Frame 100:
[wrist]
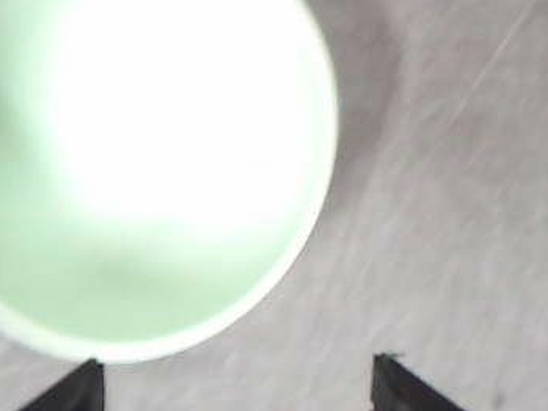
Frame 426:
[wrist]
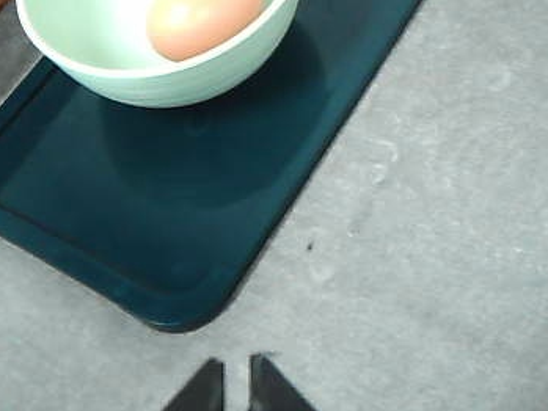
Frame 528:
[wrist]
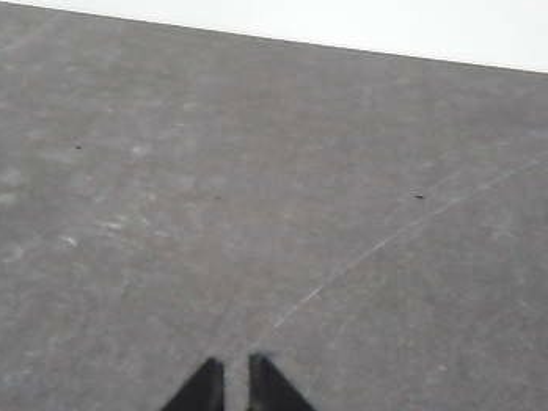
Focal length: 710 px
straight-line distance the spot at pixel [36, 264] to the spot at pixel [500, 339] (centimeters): 23.0
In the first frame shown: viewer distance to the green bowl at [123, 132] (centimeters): 27.6
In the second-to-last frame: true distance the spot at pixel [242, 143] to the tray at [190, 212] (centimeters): 4.2
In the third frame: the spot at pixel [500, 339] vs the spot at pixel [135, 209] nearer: spot at pixel [500, 339]
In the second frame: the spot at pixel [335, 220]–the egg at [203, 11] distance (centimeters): 11.1
